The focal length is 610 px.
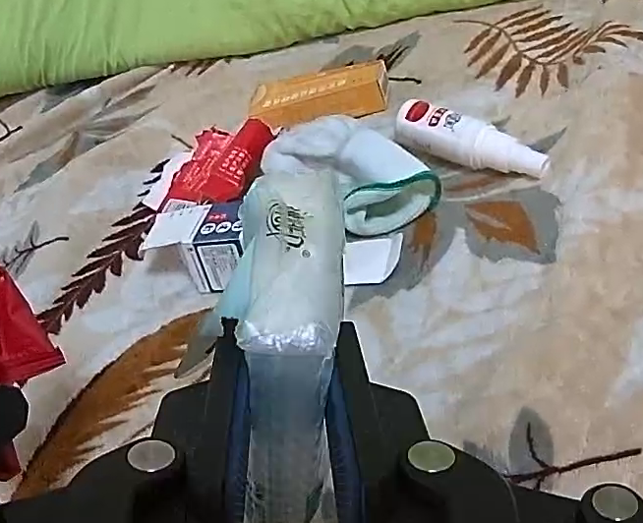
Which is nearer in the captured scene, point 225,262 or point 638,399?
point 638,399

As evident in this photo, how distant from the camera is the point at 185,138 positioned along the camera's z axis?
0.479m

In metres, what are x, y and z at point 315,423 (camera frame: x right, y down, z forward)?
(-0.001, 0.031, 0.113)

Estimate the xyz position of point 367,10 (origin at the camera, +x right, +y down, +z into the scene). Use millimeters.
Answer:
(45, -230, 522)

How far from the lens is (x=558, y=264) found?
0.884 feet

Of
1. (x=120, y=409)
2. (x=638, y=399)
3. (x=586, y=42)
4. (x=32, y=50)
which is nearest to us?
(x=638, y=399)

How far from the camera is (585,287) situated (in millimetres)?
255

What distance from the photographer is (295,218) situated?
11.5 centimetres

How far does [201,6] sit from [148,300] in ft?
1.176

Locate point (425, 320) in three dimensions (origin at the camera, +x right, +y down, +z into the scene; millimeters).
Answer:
(48, 28, 276)

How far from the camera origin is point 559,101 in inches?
14.08

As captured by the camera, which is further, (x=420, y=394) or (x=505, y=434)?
(x=420, y=394)

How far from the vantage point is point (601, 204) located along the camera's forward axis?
0.937 feet

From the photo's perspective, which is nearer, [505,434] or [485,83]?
[505,434]

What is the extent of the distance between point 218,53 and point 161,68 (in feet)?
0.229

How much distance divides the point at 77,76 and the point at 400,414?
64.3cm

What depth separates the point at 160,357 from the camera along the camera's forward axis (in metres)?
0.307

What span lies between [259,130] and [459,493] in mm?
336

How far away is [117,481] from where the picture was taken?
0.248 feet

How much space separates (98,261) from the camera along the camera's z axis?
0.392 m

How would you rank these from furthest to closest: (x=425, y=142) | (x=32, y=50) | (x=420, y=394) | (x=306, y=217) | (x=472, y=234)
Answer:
(x=32, y=50)
(x=425, y=142)
(x=472, y=234)
(x=420, y=394)
(x=306, y=217)

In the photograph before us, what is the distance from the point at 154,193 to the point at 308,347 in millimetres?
338

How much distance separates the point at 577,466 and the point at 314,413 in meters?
0.137
